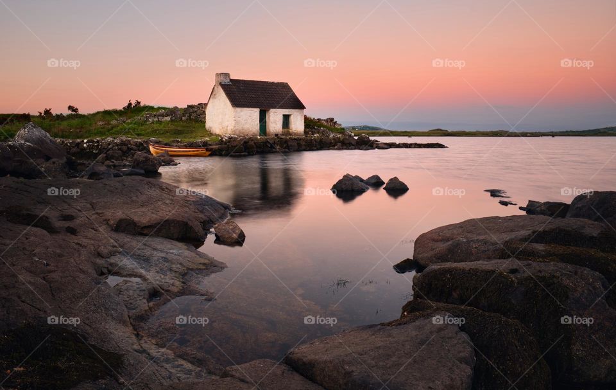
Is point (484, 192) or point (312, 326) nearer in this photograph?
point (312, 326)

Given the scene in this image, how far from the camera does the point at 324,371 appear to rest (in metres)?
4.29

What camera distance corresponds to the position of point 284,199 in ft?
61.1

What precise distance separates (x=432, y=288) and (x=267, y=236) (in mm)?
6318

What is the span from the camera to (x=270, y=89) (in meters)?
50.5

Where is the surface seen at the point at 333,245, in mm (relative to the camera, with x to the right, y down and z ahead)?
(698, 1396, 11281)

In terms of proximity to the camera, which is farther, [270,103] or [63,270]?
[270,103]

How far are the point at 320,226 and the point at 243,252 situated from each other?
3840 millimetres

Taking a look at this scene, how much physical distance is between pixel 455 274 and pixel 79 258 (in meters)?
6.30

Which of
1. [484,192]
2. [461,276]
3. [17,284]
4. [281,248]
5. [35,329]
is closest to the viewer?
[35,329]

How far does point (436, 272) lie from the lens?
660 cm

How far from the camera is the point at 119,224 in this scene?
959 centimetres

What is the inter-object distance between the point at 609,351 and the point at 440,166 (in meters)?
32.4

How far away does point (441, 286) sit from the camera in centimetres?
644

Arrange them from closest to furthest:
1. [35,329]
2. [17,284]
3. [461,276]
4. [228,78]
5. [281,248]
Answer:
[35,329]
[17,284]
[461,276]
[281,248]
[228,78]

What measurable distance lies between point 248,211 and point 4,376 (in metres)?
11.9

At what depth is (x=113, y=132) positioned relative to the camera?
155 feet

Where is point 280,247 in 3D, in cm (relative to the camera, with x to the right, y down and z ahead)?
(-75, 140, 1101)

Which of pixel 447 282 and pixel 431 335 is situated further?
pixel 447 282

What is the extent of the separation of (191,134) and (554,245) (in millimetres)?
44129

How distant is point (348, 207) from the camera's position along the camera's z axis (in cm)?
1689

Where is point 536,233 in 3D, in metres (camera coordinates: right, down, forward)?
(4.53, 0.76, 8.10)

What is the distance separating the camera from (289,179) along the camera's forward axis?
2514 cm
